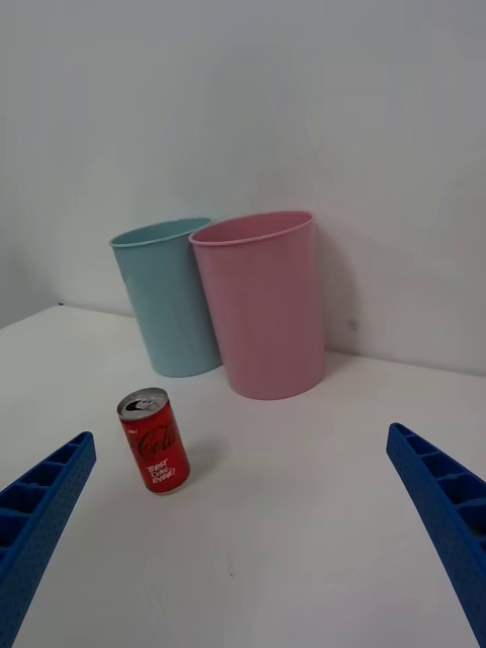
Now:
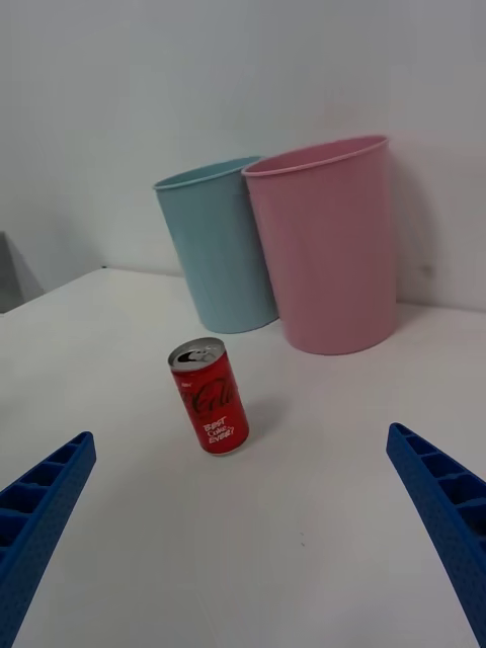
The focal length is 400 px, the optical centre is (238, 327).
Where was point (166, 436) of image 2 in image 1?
[114, 477]
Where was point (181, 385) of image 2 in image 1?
[128, 432]
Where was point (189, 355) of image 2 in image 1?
[136, 404]
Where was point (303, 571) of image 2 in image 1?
[228, 596]
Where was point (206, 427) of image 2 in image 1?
[149, 469]
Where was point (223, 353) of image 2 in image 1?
[166, 403]
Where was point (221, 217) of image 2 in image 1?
[171, 274]
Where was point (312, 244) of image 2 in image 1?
[248, 304]
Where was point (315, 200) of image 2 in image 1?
[250, 269]
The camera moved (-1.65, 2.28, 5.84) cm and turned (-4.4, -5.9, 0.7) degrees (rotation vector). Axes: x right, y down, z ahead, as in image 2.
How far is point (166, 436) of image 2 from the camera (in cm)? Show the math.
Match in image 1: (114, 477)
Lens distortion: small
Corrected for the turn = (114, 477) rotated by (4.4, 5.9, -0.7) degrees = (162, 441)
Disparity in y = 441 - 436 = 5 px, too small to triangulate
Depth by eye: about 42.6 cm
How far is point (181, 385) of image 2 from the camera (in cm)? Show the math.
Match in image 1: (128, 432)
Lens distortion: small
Corrected for the turn = (128, 432) rotated by (4.4, 5.9, -0.7) degrees = (174, 399)
Disparity in y = 399 - 385 = 14 px
Pixels from centre = 399 - 327 = 72 px
Depth = (focal length * move down - pixels from centre * move ahead) / disparity = (400 * 2.28 - 72 * 5.84) / 14 = (912 - 420.48) / 14 = 491.52 / 14 = 35.1 cm
